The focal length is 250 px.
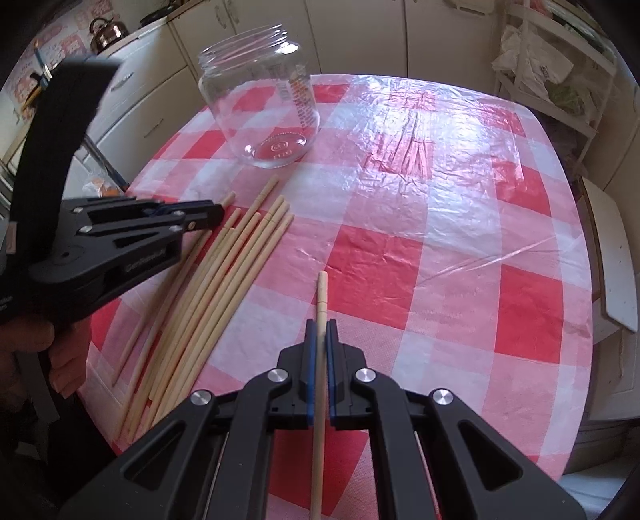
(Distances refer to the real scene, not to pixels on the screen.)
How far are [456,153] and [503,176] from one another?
0.047 metres

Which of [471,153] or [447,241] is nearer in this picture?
[447,241]

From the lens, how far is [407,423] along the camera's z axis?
0.184 feet

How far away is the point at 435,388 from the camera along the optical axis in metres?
0.105

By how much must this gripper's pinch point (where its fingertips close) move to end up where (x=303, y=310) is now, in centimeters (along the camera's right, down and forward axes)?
(-1.2, -1.2, 1.0)

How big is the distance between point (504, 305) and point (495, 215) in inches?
2.65

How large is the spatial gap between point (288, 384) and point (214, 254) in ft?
0.400

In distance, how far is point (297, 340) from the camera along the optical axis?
0.431 ft

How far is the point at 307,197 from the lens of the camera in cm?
17.7

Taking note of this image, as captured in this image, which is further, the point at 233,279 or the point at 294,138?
the point at 294,138

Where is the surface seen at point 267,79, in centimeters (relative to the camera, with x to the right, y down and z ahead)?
(-3.9, -13.3, 13.3)

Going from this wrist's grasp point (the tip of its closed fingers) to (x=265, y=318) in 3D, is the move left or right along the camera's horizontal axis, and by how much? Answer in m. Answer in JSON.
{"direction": "left", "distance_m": 0.034}

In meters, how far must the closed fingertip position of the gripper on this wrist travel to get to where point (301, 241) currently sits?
0.064

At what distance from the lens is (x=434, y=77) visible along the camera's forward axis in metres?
0.642

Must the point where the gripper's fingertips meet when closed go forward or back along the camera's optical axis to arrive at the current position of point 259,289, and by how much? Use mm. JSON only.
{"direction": "forward", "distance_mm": 20}

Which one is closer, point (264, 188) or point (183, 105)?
point (264, 188)

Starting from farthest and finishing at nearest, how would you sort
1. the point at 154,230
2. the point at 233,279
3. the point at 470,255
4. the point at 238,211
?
1. the point at 238,211
2. the point at 233,279
3. the point at 470,255
4. the point at 154,230

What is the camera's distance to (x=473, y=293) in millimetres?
123

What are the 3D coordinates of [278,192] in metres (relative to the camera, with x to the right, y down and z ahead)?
(-0.034, -0.060, 0.186)

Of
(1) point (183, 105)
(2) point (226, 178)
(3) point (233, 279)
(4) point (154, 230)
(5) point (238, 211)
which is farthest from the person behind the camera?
(1) point (183, 105)

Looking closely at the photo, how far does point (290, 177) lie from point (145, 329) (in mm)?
169

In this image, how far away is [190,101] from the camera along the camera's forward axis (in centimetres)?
99.0

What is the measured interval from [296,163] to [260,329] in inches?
5.49

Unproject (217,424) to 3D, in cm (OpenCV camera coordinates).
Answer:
(-3.4, 5.1, 6.3)

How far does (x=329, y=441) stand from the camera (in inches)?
4.04

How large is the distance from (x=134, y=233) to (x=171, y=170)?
206mm

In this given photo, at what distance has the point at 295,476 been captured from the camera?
96 mm
